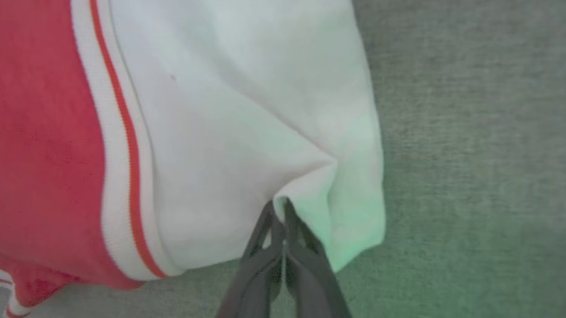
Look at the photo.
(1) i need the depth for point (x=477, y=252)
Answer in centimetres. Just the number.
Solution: 10.0
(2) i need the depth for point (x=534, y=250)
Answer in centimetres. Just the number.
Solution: 9.5
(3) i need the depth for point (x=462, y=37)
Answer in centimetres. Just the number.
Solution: 9.2
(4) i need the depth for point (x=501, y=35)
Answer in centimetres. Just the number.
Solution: 9.0
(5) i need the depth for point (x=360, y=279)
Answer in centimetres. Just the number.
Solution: 11.1
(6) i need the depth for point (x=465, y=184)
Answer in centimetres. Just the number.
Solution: 9.7
